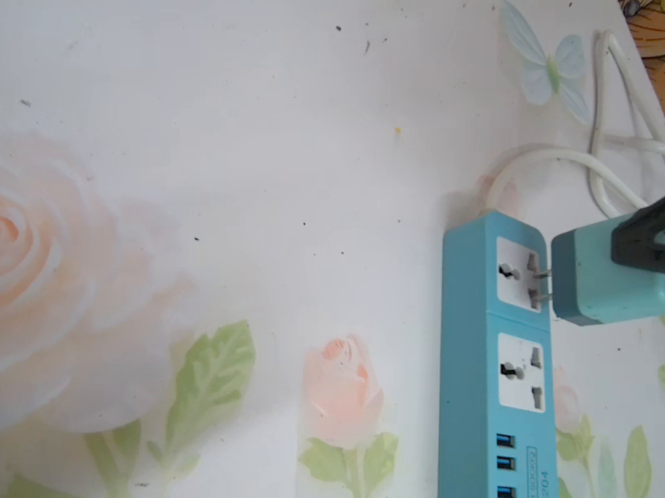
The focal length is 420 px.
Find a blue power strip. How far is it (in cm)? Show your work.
Pixel: (495, 399)
Opposite edges: (439, 383), (553, 383)
Size in pixels = 553 - 439 = 114 px
Actual size ≈ 5.9 cm
Distance = focal length * actual size / size in pixels = 420 * 5.9 / 114 = 21.7 cm
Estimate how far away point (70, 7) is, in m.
0.18
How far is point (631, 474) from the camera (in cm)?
28.7
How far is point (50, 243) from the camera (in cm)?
15.9
